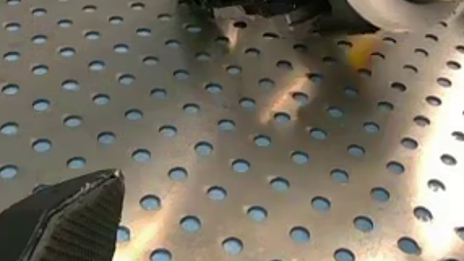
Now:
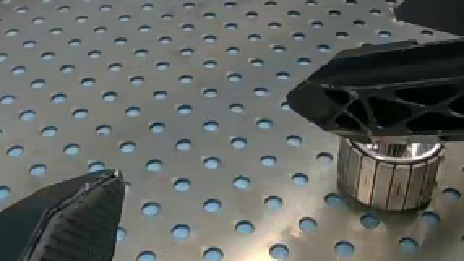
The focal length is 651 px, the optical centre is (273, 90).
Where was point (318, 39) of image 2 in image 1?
[140, 22]
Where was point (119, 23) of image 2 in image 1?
out of view
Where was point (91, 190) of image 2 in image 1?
on the gripper
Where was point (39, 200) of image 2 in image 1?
on the gripper
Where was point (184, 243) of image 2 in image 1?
out of view
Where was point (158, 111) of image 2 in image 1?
out of view
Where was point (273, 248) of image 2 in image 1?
out of view
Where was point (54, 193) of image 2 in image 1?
on the gripper
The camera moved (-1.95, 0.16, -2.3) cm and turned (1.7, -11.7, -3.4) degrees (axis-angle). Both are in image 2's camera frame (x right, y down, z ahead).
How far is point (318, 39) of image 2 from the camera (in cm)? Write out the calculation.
Same point in image 1: (140, 22)
Lens distortion: small
Corrected for the turn = (140, 22) rotated by (-1.7, 11.7, 3.4) degrees = (278, 39)
Disparity in x = 278 - 318 = -40 px
Pixels from centre = 278 - 273 = 5 px
Depth = (focal length * move right - pixels from centre * move ahead) / disparity = (651 * (-1.95) - 5 * (-2.3)) / (-40) = (-1269.45 - (-11.5)) / (-40) = -1257.95 / (-40) = 31.4 cm
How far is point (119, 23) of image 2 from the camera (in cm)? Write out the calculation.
Same point in image 1: out of view, so can't triangulate
Estimated depth: about 32.1 cm
